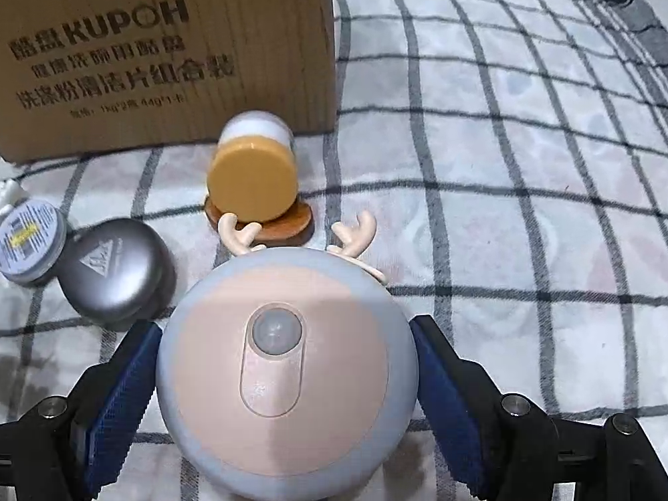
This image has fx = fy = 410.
The tan lid at [251, 172] measures 0.038 m across.
In the real scene, the cardboard box at [150, 6] and the tan lid at [251, 172] are separated by 0.085 m, point to point.
